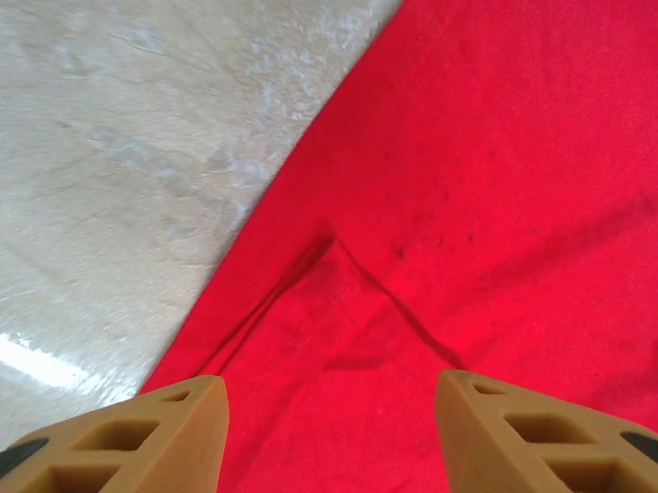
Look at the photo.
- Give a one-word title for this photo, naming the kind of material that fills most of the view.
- Fabric
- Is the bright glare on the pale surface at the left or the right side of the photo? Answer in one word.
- Left
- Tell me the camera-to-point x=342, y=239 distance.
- 15.8 centimeters
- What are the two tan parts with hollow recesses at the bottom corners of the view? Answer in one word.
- Gripper
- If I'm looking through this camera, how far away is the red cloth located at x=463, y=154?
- 17.0 centimeters
